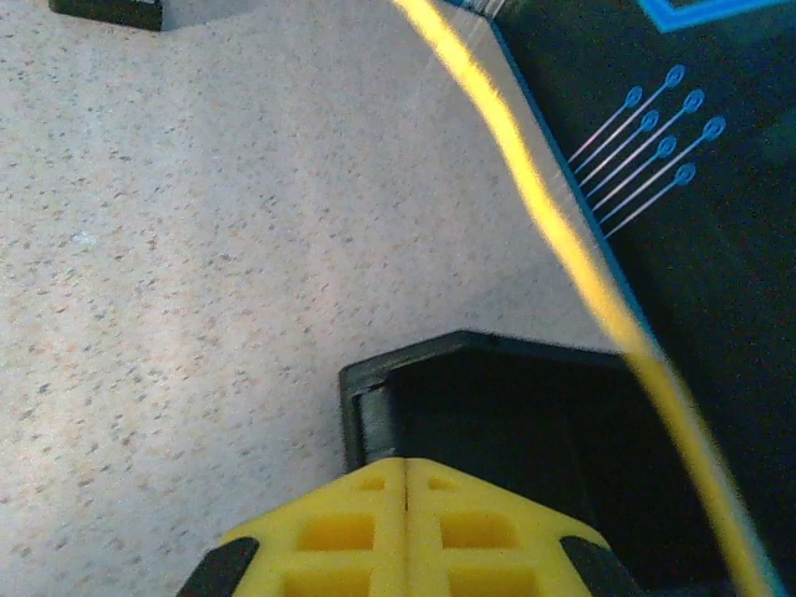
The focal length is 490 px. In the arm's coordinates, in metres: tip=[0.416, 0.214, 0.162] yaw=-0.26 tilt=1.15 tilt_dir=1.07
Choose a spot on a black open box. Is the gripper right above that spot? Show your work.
Black open box: pixel (498, 411)
Going straight down, the gripper lands at: (235, 574)
Gap right in the picture ≈ 0.135 m
Gap up in the picture ≈ 0.094 m
Picture right, in the arm's axes = (cos(yaw), sin(yaw)) = (cos(-0.26), sin(-0.26)) = (0.966, -0.257)
Picture up, in the arm's axes = (-sin(yaw), cos(yaw)) = (0.257, 0.966)
Move = gap right × picture right + gap up × picture up = 0.135 × (0.966, -0.257) + 0.094 × (0.257, 0.966) = (0.155, 0.056) m
Goal = tip + move = (0.416, 0.214) + (0.155, 0.056) = (0.571, 0.270) m
Distance to move = √(0.155² + 0.056²) = 0.165 m
Lined up (within 0.02 m)? 0.165 ≥ 0.02, so no
